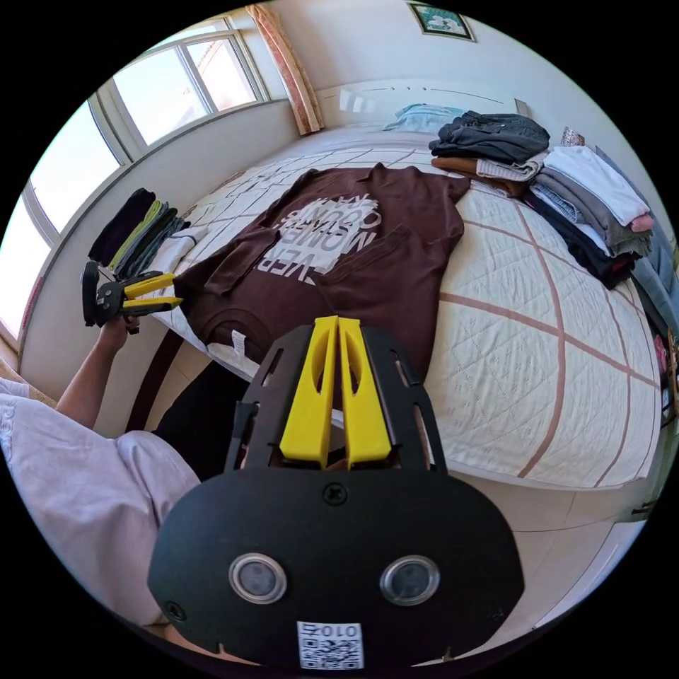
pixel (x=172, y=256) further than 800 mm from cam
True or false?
false
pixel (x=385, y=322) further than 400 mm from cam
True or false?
false
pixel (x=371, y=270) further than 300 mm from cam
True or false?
false
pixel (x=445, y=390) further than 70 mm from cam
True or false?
true
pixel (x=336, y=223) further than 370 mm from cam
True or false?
false
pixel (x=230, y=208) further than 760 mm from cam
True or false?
false
